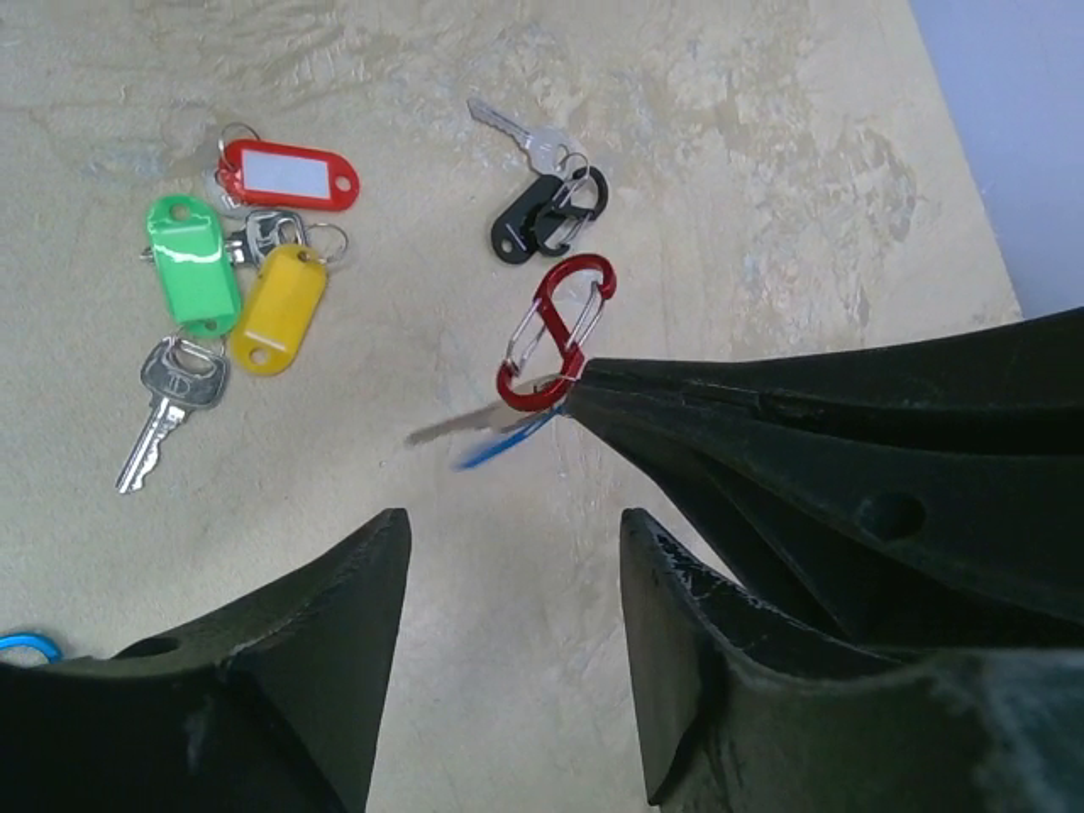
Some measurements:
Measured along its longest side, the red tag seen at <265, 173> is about 4.9 centimeters.
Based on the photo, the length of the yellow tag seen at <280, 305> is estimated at 4.9 centimeters.
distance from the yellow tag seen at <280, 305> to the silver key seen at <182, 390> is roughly 4.3 centimeters
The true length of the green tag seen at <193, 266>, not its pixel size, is 4.8 centimeters.
